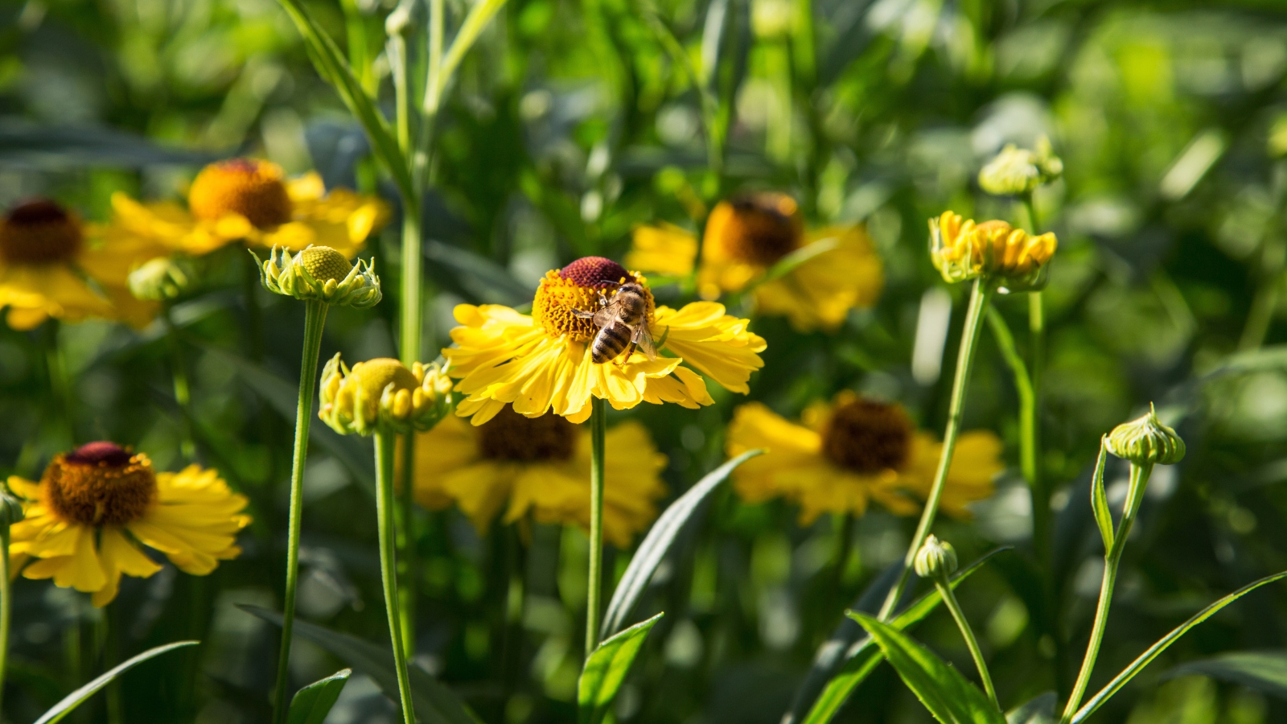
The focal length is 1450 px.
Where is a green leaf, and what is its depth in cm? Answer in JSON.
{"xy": [662, 544], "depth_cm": 21.5}
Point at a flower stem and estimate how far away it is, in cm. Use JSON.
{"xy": [949, 434], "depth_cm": 21.3}
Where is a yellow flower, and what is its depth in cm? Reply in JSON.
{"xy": [566, 362], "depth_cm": 22.4}
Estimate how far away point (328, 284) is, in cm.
19.5
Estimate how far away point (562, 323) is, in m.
0.23
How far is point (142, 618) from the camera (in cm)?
27.2
